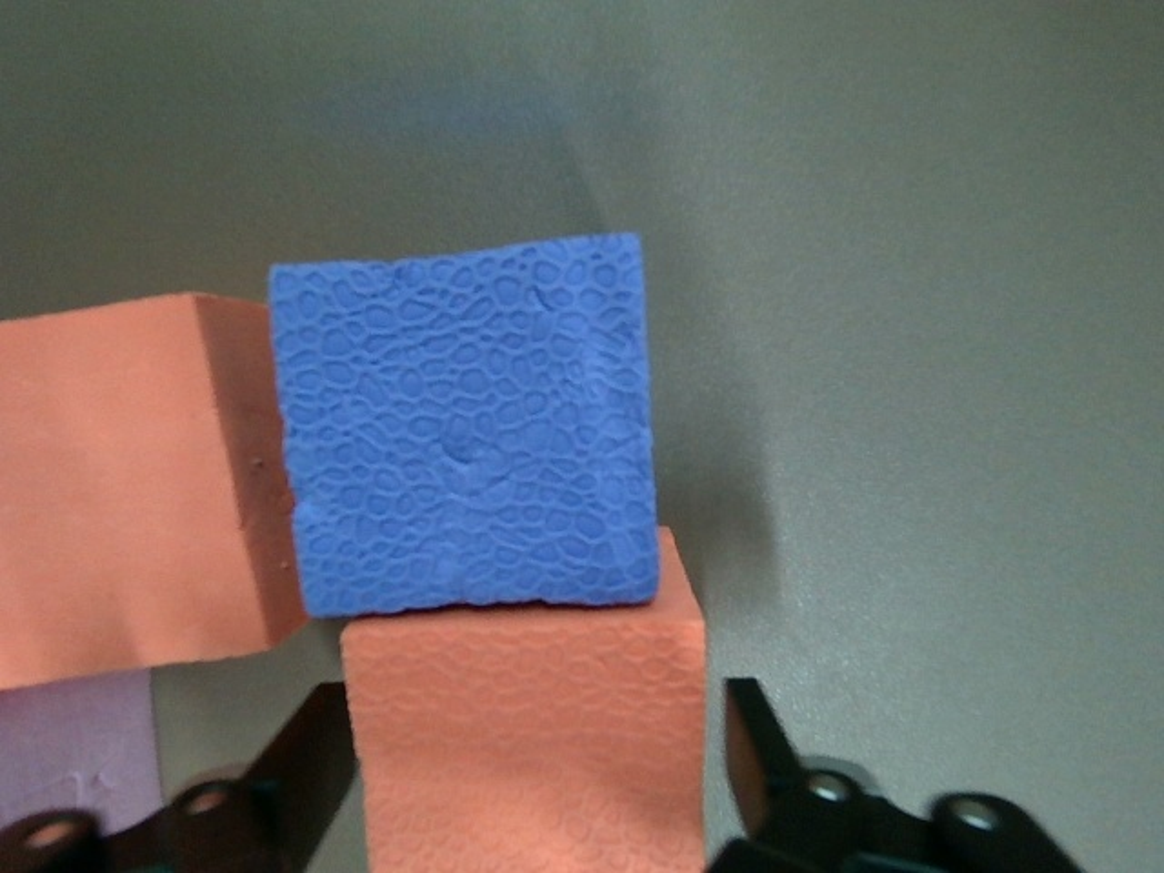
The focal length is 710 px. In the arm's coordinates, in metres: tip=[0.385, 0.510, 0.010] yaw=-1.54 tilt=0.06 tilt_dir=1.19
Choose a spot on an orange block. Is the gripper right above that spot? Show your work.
Orange block: at (524, 726)
Spot straight below the gripper: (539, 695)
Gap right in the picture ≈ 0.004 m
Gap up in the picture ≈ 0.019 m, ignoring height (the point only appears below the landing spot because of the viewpoint)
Picture right, in the arm's axes = (cos(yaw), sin(yaw)) = (cos(-1.54), sin(-1.54)) = (0.031, -1.000)
Picture up, in the arm's axes = (-sin(yaw), cos(yaw)) = (1.000, 0.031)
Move = gap right * picture right + gap up * picture up = 0.004 * (0.031, -1.000) + 0.019 * (1.000, 0.031) = (0.019, -0.003) m
Target = tip + move = (0.385, 0.510) + (0.019, -0.003) = (0.404, 0.507) m
Distance to move = sqrt(0.019^2 + (-0.003)^2) = 0.019 m
Lined up (within 0.02 m)? 0.019 < 0.02, so yes
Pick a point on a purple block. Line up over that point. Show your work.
Purple block: at (80, 750)
Spot straight below the gripper: (539, 695)
Gap right in the picture ≈ -0.103 m
Gap up in the picture ≈ -0.009 m
Picture right, in the arm's axes = (cos(yaw), sin(yaw)) = (cos(-1.54), sin(-1.54)) = (0.031, -1.000)
Picture up, in the arm's axes = (-sin(yaw), cos(yaw)) = (1.000, 0.031)
Move = gap right * picture right + gap up * picture up = -0.103 * (0.031, -1.000) + (-0.009) * (1.000, 0.031) = (-0.012, 0.103) m
Target = tip + move = (0.385, 0.510) + (-0.012, 0.103) = (0.373, 0.613) m
Distance to move = sqrt((-0.012)^2 + 0.103^2) = 0.104 m
Already lined up (within 0.02 m)? 0.104 >= 0.02, so no
